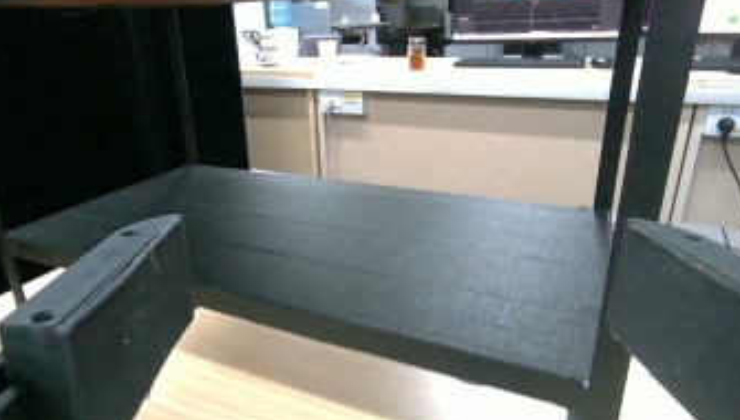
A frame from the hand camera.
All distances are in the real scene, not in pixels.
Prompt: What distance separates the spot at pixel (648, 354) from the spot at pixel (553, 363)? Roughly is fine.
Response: 0.1 metres.

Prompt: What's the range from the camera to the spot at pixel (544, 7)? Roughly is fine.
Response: 1.6 metres.

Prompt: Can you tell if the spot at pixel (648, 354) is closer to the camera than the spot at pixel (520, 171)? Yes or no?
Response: Yes.

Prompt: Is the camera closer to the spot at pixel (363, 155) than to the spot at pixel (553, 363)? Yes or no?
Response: No.

